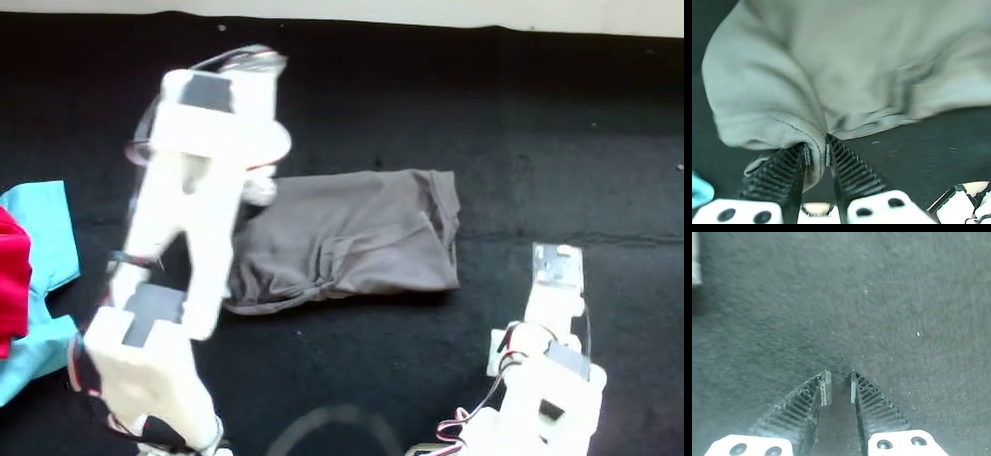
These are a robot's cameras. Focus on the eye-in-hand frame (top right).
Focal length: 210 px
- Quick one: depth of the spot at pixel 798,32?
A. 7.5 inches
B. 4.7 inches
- A.
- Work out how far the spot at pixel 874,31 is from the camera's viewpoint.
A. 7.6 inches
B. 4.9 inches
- A.
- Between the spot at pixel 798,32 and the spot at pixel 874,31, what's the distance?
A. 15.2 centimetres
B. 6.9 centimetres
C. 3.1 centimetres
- B.
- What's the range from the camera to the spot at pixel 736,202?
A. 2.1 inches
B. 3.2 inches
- B.
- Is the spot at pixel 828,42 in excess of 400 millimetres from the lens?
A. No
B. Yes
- A.
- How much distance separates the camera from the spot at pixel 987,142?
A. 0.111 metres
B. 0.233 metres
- B.
